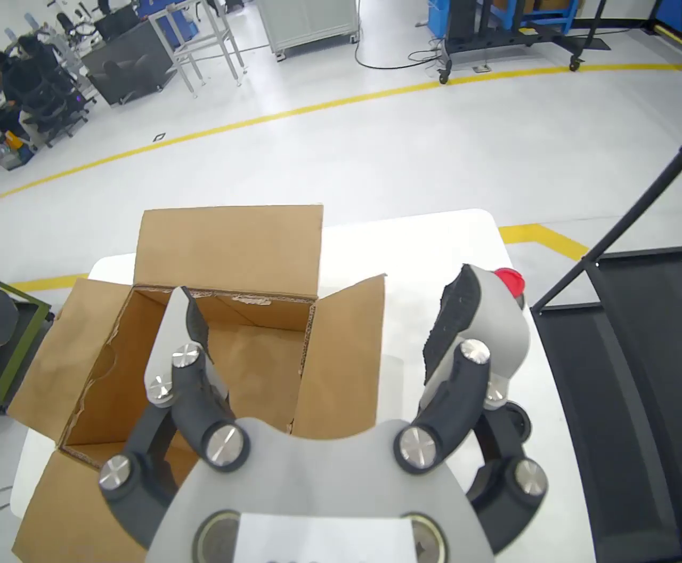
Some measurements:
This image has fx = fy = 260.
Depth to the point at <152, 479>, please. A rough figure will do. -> 6 cm
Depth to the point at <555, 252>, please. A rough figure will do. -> 109 cm
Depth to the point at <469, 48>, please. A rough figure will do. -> 202 cm
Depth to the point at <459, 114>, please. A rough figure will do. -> 177 cm
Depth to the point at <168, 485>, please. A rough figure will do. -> 7 cm
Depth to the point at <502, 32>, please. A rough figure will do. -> 201 cm
